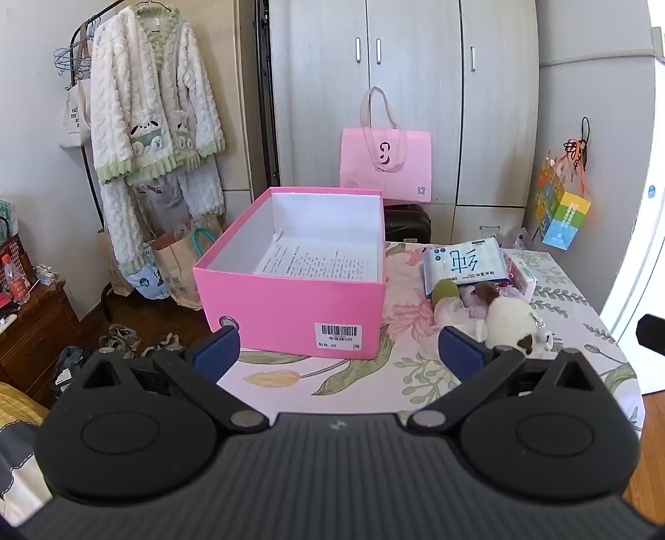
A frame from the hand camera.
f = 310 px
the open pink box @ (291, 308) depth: 31.0 cm
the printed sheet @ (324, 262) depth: 52.3 cm
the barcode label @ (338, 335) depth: 32.1 cm
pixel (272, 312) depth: 31.7 cm
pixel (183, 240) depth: 108.8 cm
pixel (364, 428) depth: 5.7 cm
